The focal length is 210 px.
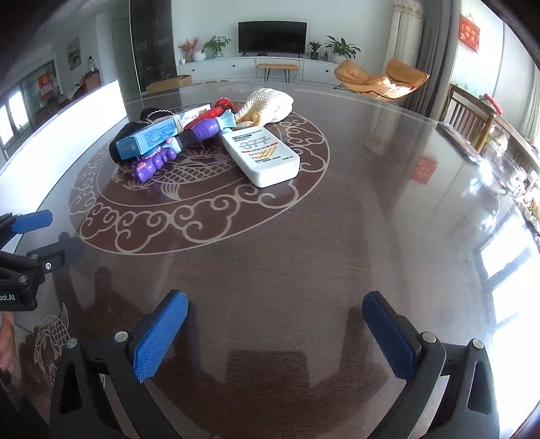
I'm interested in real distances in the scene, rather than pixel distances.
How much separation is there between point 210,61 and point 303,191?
2984 millimetres

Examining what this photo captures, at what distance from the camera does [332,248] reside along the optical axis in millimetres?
139

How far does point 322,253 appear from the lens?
0.136 meters

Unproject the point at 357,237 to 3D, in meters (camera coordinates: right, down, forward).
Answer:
(0.063, 0.004, 0.144)

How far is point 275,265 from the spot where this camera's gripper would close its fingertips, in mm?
16

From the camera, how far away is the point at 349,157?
0.211 metres

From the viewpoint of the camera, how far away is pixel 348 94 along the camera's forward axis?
40.6cm

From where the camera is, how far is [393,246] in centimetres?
14.0

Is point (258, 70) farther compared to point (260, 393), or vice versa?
point (258, 70)

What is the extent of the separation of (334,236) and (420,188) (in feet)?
0.459

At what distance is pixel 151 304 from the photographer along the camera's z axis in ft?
0.360

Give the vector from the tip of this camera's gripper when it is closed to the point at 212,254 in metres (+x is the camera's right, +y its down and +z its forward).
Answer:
(-0.041, -0.022, 0.005)

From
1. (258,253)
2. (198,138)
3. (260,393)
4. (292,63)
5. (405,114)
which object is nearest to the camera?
(260,393)

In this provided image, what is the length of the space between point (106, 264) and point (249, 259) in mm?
116

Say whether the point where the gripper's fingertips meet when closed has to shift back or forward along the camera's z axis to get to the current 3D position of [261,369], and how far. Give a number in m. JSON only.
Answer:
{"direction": "back", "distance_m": 0.037}

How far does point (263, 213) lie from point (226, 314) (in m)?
0.079

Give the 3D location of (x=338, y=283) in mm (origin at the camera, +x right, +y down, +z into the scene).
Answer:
(42, 32, 123)

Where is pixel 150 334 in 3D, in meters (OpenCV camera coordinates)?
(-0.051, 0.042, 0.068)

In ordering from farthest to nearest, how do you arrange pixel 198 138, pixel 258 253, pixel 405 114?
pixel 405 114 > pixel 198 138 > pixel 258 253

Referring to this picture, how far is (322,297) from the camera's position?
11.8cm

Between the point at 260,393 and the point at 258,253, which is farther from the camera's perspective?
the point at 258,253

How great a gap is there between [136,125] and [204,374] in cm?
27.3

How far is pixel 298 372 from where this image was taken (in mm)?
91

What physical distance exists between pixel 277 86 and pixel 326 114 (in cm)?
19.9

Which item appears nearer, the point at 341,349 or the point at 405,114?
the point at 341,349

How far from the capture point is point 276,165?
16.4cm

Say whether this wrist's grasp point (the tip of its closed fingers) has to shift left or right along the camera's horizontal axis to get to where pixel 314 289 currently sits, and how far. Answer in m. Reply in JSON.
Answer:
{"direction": "right", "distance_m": 0.024}
